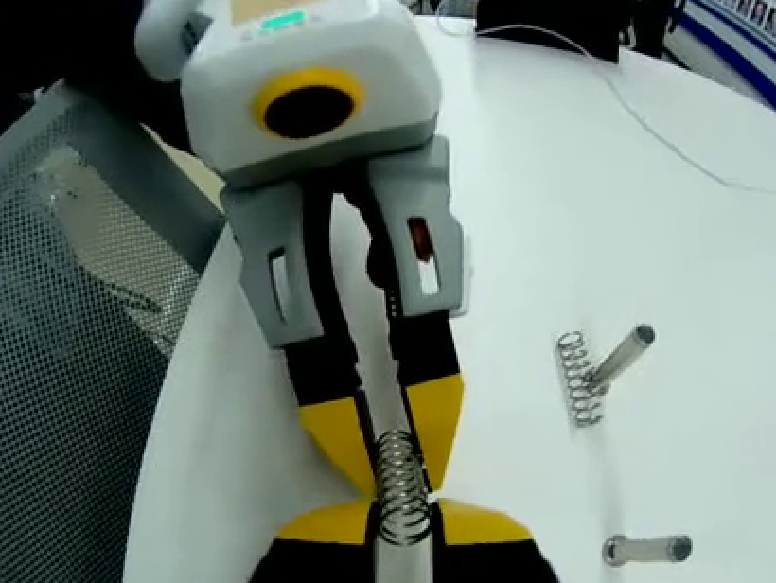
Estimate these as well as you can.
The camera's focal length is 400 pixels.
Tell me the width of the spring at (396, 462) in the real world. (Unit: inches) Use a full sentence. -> The width of the spring at (396, 462) is 0.6 in.
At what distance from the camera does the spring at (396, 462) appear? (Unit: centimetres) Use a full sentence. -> Measured from the camera, the spring at (396, 462) is 13.5 cm away.
